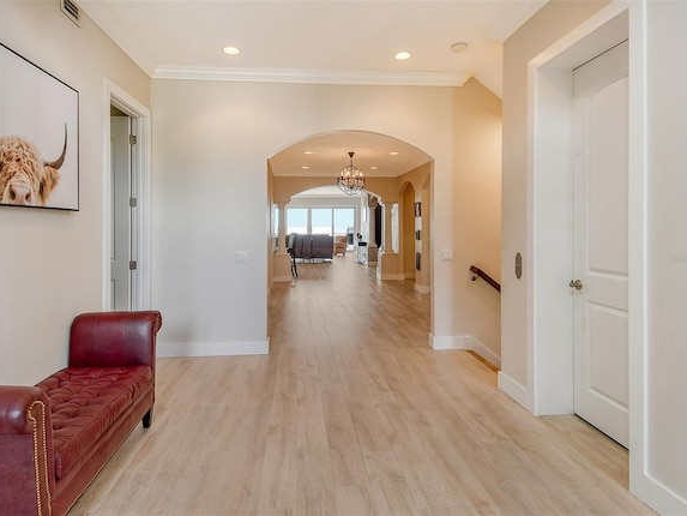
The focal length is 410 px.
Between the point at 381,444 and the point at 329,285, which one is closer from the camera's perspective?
the point at 381,444

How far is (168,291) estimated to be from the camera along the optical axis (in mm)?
4146

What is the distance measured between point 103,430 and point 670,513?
2551 mm

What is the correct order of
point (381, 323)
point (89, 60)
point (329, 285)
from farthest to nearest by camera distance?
point (329, 285), point (381, 323), point (89, 60)

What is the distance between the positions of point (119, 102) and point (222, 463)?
9.60 ft

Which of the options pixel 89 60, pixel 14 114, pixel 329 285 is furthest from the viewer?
pixel 329 285

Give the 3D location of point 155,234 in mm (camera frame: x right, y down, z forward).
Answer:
(-1893, -235, 4103)

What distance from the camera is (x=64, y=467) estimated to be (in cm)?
157

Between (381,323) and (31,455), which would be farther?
(381,323)

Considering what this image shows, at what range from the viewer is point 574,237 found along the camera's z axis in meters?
2.86

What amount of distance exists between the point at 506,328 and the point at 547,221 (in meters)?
0.93

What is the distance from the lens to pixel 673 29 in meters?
1.82

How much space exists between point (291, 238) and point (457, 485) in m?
12.9

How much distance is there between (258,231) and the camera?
4240mm

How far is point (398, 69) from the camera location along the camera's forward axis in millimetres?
4128

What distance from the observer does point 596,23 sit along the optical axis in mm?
2310

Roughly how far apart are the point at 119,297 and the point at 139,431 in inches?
64.5

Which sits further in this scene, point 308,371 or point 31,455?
point 308,371

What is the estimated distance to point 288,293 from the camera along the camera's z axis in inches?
335

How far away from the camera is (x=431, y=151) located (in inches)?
174

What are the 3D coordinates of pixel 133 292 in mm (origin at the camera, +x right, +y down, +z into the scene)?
(-1994, 325, 3872)

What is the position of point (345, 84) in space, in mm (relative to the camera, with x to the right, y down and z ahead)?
(22, -1785, 4268)

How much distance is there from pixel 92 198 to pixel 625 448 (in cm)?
374
